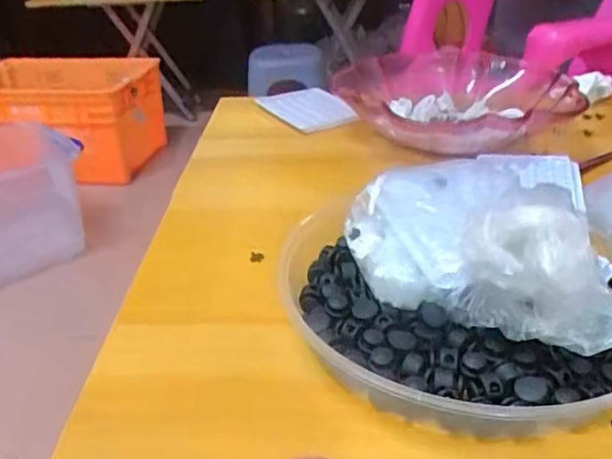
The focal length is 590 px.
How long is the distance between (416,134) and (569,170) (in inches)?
5.75

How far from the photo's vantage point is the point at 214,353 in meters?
0.365

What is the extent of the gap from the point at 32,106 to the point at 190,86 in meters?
0.799

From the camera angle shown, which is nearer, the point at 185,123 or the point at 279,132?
the point at 279,132

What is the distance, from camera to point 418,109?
71.3 centimetres

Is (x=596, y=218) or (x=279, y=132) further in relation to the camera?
(x=279, y=132)

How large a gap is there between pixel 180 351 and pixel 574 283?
232mm

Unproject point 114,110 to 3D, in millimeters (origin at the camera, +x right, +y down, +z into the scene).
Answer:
(-534, -332, 1623)

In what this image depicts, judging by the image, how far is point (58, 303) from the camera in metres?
1.536

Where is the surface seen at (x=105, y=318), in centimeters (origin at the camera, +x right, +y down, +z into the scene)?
(-53.2, 23.7, 154.5)

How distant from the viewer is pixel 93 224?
1.699 m

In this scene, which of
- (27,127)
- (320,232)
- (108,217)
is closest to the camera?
(320,232)

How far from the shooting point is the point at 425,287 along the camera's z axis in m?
0.349

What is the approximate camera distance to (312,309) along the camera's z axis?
0.375 m

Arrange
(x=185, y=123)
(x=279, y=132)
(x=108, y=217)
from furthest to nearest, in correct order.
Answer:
(x=185, y=123), (x=108, y=217), (x=279, y=132)

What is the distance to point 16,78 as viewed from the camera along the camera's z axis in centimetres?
182.4

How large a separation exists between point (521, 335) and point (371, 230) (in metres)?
0.127

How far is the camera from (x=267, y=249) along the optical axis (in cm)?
46.0

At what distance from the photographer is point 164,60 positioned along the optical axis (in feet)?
7.262

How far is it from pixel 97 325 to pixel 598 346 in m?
1.425

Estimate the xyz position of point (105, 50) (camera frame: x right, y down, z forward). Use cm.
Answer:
(-70.1, -62.8, 203.7)

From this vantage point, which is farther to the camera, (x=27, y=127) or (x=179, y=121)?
(x=179, y=121)

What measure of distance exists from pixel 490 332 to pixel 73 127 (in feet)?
5.163
